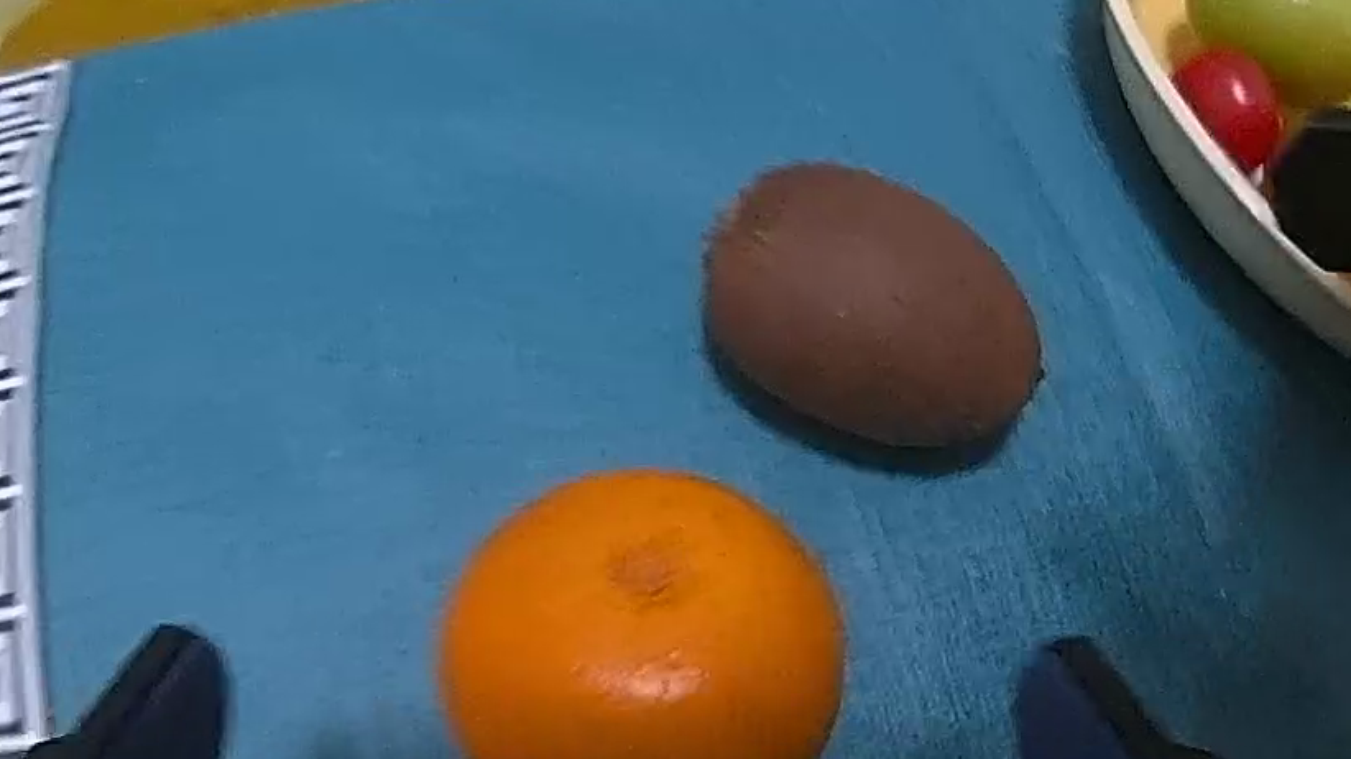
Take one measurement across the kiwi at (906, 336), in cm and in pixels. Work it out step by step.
True span: about 6.5 cm
Endpoints: (707, 237), (1029, 398)
Span in pixels = sqrt((1029 - 707)^2 + (398 - 237)^2) = 360 px
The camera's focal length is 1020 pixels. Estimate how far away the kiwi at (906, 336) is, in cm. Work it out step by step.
Distance = focal length * true span / span in pixels = 1020 * 6.5 / 360 = 18.4 cm
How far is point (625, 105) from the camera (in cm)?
23.2
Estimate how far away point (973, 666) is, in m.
0.171
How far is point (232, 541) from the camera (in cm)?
17.3
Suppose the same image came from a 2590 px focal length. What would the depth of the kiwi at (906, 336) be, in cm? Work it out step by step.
Distance = focal length * true span / span in pixels = 2590 * 6.5 / 360 = 46.8 cm
